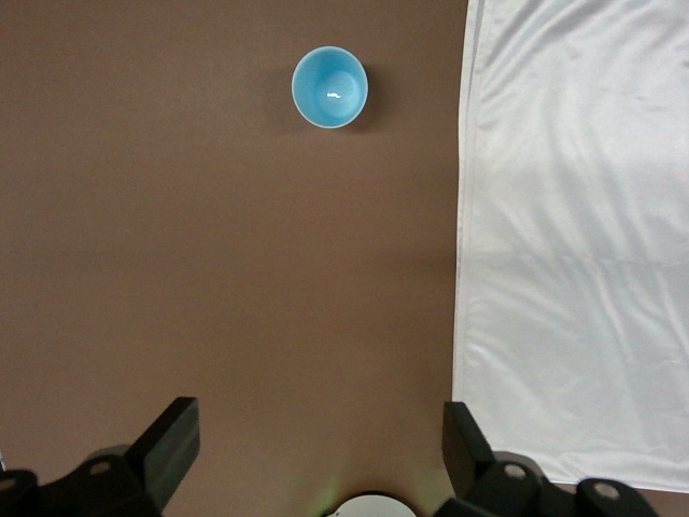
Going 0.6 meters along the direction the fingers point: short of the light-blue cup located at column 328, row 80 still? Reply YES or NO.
NO.

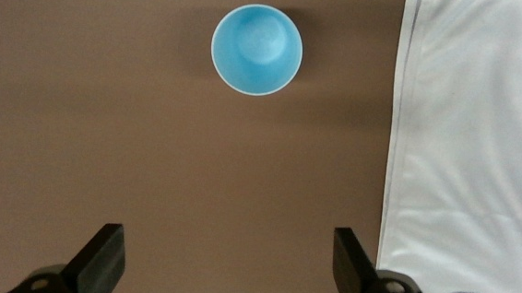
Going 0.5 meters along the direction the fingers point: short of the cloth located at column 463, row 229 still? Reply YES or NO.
NO.

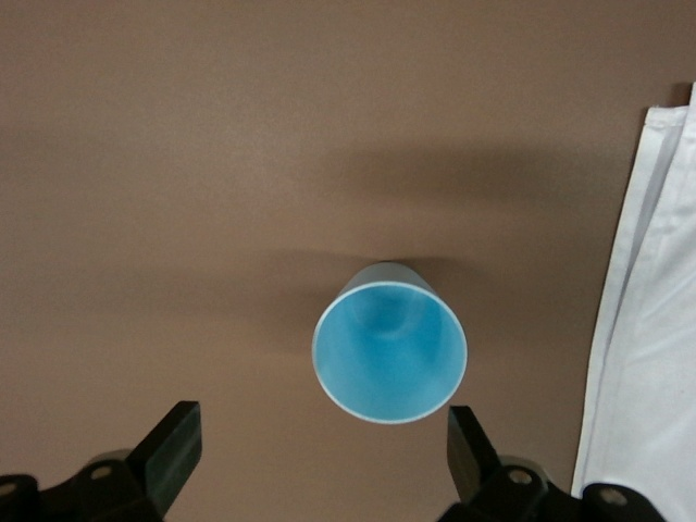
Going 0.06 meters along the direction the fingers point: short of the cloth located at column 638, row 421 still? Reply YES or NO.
YES.

